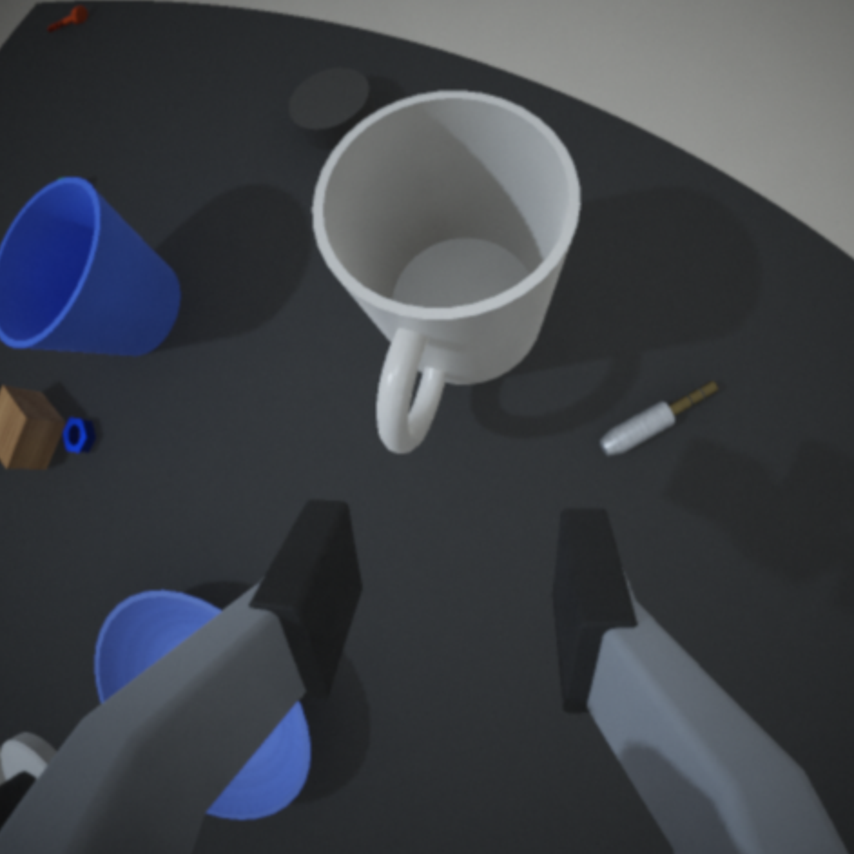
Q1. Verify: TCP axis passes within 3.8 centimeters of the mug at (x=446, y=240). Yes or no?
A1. no

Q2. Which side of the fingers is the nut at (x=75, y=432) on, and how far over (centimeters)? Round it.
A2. left 25 centimeters

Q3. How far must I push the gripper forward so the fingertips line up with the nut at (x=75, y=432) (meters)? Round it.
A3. 0.12 meters

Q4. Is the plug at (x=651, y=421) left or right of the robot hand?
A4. right

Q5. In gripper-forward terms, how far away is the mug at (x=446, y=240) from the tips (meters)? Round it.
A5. 0.17 meters

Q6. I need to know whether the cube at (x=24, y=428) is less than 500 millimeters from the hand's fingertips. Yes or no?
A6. yes

